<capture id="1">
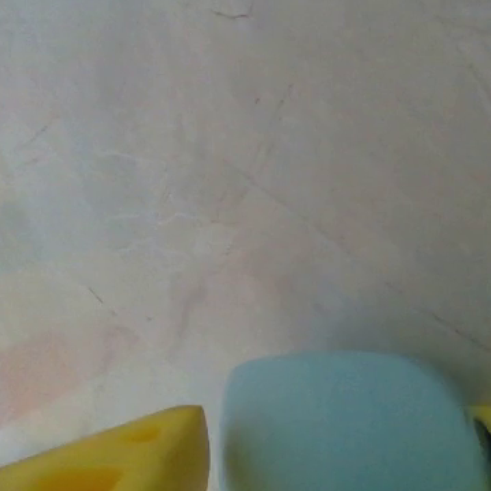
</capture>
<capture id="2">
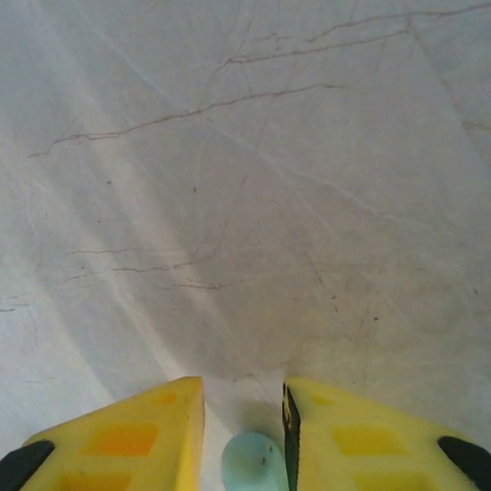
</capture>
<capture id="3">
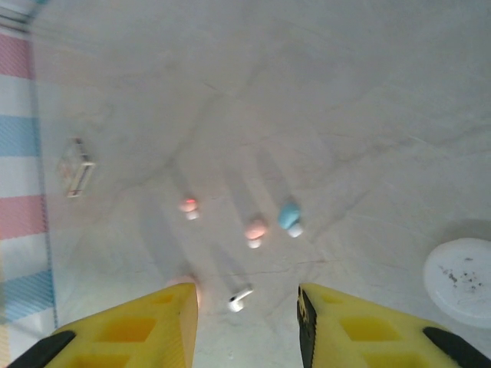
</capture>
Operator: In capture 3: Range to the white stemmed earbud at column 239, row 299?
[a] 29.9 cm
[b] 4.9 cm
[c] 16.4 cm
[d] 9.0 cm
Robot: a
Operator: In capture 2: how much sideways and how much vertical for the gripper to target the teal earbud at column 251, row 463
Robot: 0.2 cm to the right and 1.2 cm down.
